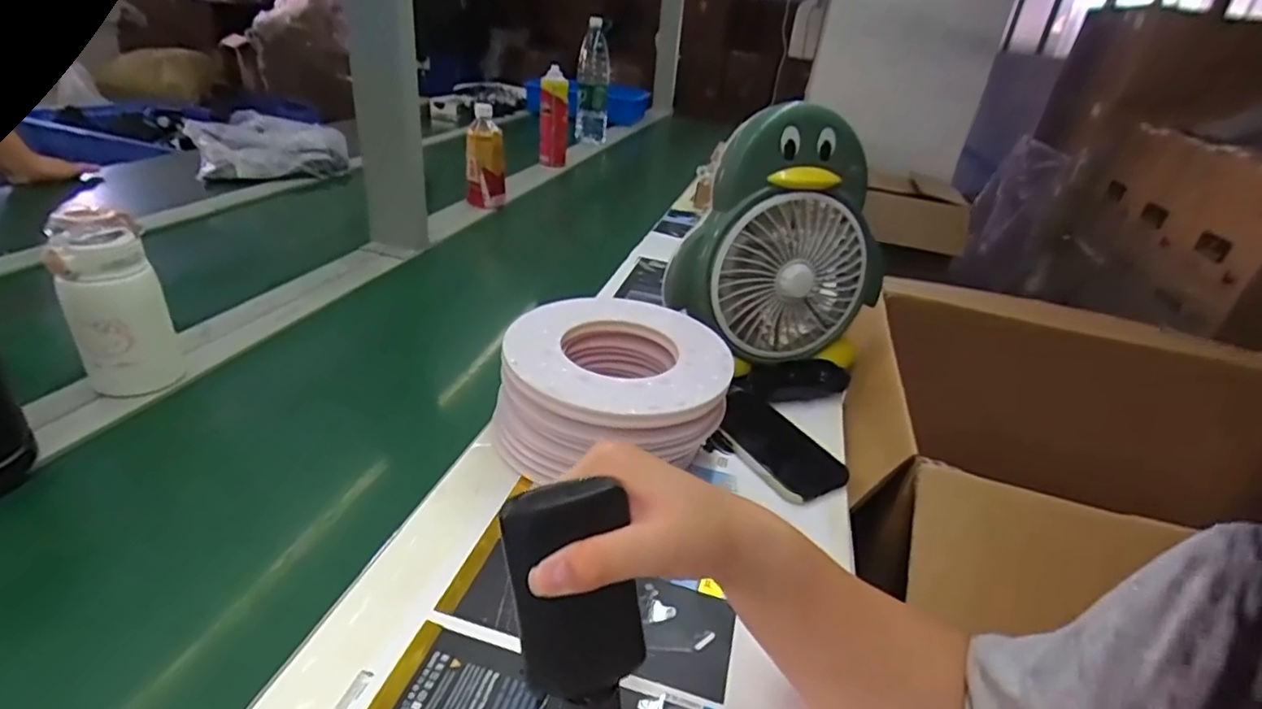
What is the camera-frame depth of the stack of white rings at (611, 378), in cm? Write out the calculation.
Edge pixels: (499, 386), (730, 386)
True span parallel to the image plane ≈ 20.9 cm
Apparent span = 730 - 499 = 231 px
Focal length ≈ 620 px
Depth = focal length × true span / apparent span = 620 × 20.9 / 231 = 56.1 cm
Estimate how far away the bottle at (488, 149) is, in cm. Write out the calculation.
Edge pixels: (485, 103), (485, 209)
True span parallel to the image plane ≈ 20.4 cm
Apparent span = 209 - 103 = 106 px
Depth = focal length × true span / apparent span = 620 × 20.4 / 106 = 119.3 cm
